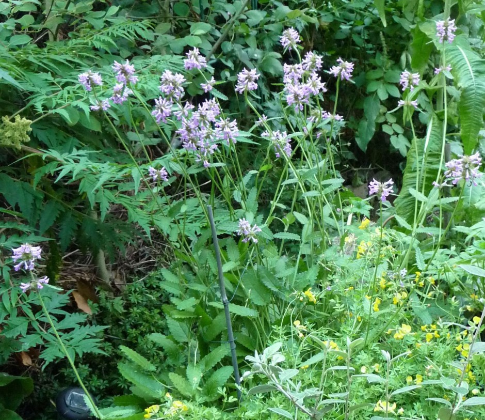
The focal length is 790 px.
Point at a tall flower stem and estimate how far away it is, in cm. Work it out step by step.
Pixel: (67, 354)
Edge pixels: (30, 272), (99, 418)
Size in pixels = √((99 − 30)² + (418 − 272)²) = 161 px
Actual size ≈ 30.2 cm
Distance from the camera = focal length × actual size / size in pixels = 790 × 30.2 / 161 = 148.2 cm
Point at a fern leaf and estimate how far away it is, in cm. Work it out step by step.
Pixel: (426, 164)
Edge pixels: (402, 217), (437, 119)
Size in pixels = √((437 − 402)² + (217 − 119)²) = 104 px
Actual size ≈ 29.5 cm
Distance from the camera = focal length × actual size / size in pixels = 790 × 29.5 / 104 = 224.1 cm
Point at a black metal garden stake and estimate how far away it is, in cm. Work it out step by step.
Pixel: (225, 301)
Edge pixels: (210, 205), (239, 399)
Size in pixels = √((239 − 210)² + (399 − 205)²) = 196 px
Actual size ≈ 37.9 cm
Distance from the camera = focal length × actual size / size in pixels = 790 × 37.9 / 196 = 152.8 cm
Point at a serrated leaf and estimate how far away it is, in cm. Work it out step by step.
Pixel: (138, 359)
Edge pixels: (119, 346), (155, 370)
Size in pixels = √((155 − 119)² + (370 − 346)²) = 43 px
Actual size ≈ 9.2 cm
Distance from the camera = focal length × actual size / size in pixels = 790 × 9.2 / 43 = 169.0 cm
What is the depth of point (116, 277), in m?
2.644
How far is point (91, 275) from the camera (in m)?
2.568
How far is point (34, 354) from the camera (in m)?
2.218
